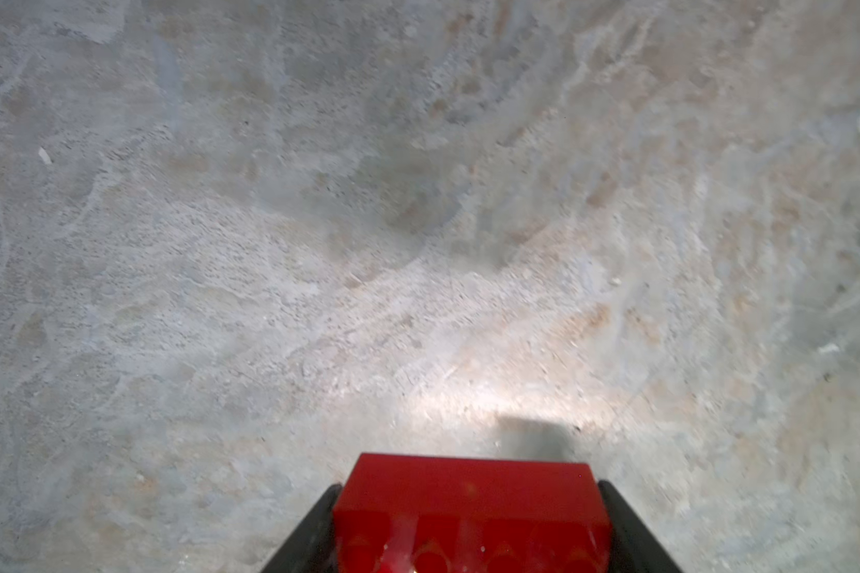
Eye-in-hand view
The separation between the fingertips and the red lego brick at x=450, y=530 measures 2.0 centimetres.
